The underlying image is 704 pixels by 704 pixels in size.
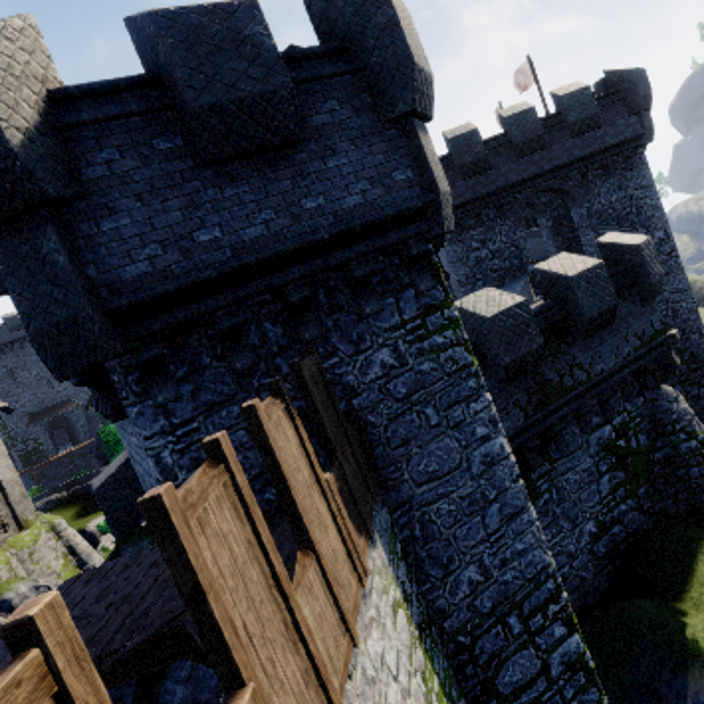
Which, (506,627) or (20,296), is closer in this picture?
(20,296)

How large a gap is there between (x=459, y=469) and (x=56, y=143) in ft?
22.8

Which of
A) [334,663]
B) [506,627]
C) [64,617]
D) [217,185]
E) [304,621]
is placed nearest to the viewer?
[64,617]

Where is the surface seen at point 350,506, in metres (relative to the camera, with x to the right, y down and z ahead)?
(0.03, 1.67, 7.21)

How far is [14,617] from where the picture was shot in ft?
7.69

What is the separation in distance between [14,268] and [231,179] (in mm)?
2611

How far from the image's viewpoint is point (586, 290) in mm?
16312

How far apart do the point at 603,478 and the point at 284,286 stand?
1309cm

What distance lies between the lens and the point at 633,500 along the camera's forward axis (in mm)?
18244

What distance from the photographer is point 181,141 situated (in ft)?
26.6

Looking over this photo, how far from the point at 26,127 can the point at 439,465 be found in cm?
687

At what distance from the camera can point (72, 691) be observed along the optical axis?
7.74 ft

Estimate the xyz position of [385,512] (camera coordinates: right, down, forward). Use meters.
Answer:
(0.54, 2.22, 9.13)

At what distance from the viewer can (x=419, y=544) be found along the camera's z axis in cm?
967

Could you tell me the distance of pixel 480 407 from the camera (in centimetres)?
1020

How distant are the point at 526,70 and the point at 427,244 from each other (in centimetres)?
3065

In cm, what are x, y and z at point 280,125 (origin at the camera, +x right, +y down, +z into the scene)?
(-87, -295, 823)

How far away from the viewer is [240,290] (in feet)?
27.6

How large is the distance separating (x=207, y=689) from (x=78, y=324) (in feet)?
20.4

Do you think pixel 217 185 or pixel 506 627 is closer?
pixel 217 185

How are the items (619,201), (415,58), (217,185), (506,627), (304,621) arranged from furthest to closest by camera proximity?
1. (619,201)
2. (506,627)
3. (415,58)
4. (217,185)
5. (304,621)

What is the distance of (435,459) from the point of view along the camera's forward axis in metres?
9.83
